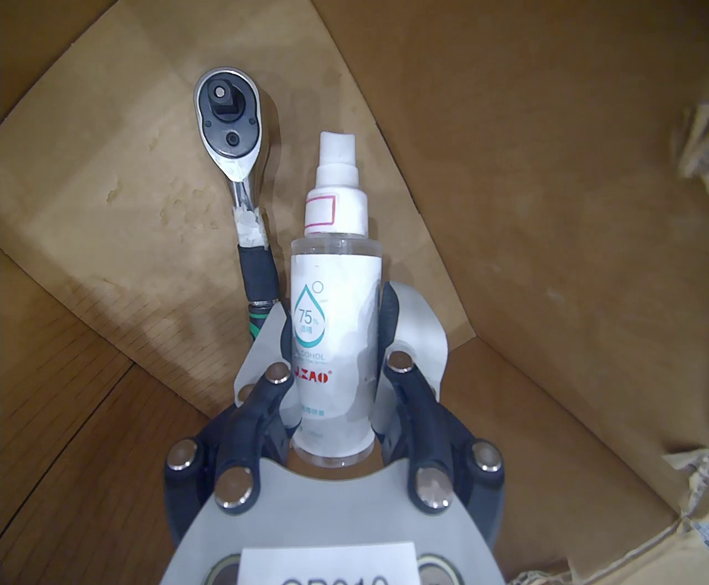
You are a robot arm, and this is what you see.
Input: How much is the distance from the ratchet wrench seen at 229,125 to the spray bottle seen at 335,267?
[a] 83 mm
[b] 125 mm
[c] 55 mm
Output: a
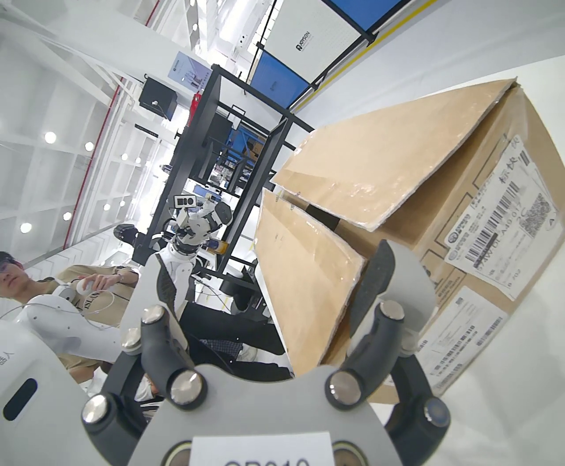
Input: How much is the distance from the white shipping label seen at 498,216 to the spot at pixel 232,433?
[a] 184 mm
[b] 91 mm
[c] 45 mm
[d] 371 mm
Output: a
